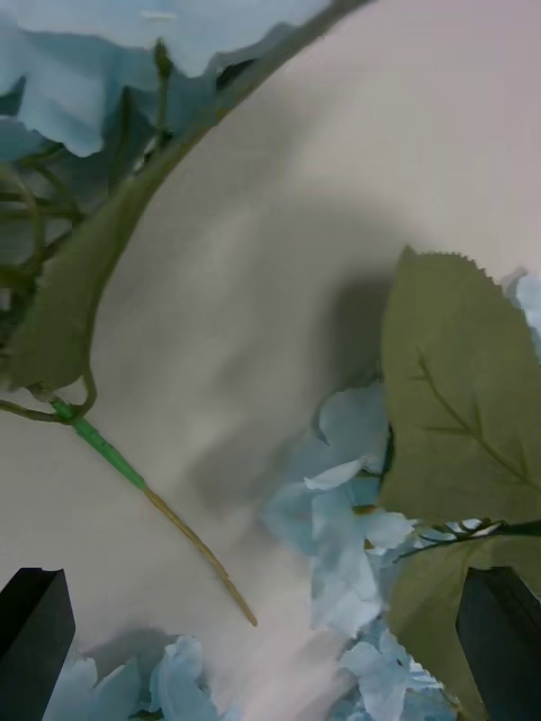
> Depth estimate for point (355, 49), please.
123 millimeters
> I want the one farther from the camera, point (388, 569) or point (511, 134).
Point (388, 569)
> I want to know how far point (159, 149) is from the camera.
110 millimeters
